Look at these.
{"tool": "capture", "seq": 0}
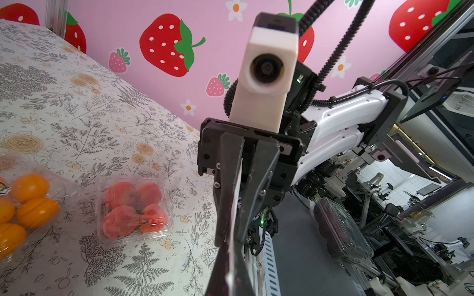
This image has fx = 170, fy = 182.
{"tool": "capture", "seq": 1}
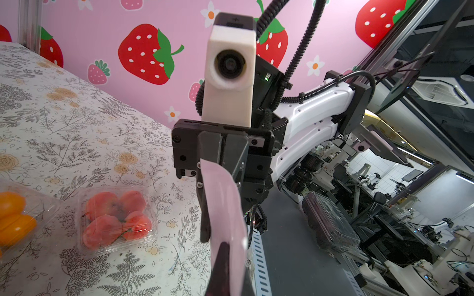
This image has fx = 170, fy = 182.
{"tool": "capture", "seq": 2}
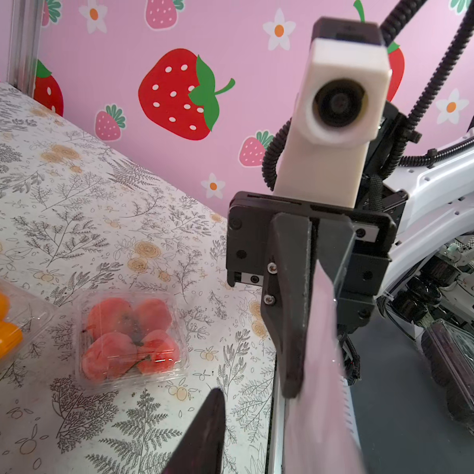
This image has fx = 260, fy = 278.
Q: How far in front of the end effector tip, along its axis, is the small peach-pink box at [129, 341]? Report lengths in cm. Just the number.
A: 12.4
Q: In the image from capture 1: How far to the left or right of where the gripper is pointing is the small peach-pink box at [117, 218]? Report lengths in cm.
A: left 16.3
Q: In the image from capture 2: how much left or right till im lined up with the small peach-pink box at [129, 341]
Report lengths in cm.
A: left 13.3
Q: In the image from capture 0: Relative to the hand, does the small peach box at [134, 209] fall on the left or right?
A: left
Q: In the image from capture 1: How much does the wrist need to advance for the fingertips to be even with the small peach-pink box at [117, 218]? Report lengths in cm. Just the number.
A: 11.0
